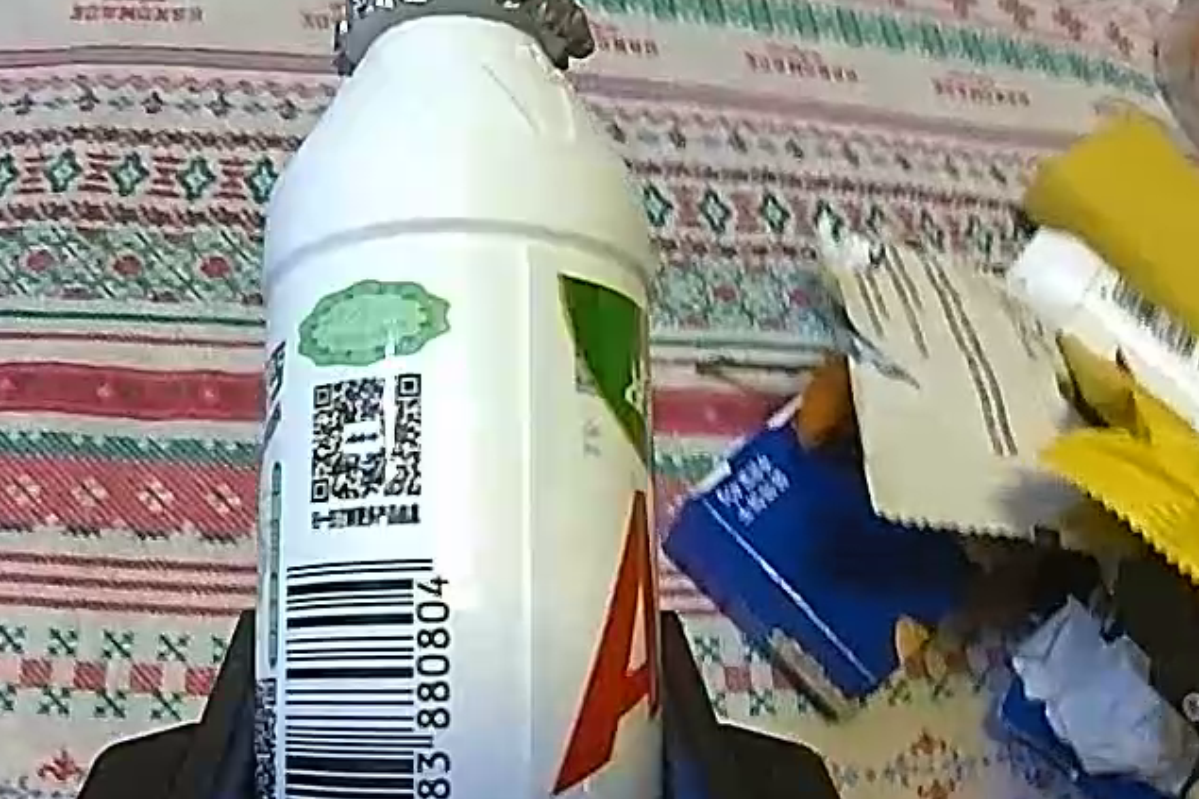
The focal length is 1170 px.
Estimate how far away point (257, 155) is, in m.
0.308
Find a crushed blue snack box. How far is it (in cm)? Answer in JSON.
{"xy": [786, 541], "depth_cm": 23.3}
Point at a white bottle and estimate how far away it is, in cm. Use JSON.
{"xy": [461, 752], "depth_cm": 8.6}
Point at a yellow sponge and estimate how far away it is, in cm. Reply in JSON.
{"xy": [1122, 189], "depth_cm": 31.4}
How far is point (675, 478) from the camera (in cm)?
26.8
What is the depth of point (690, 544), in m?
0.248
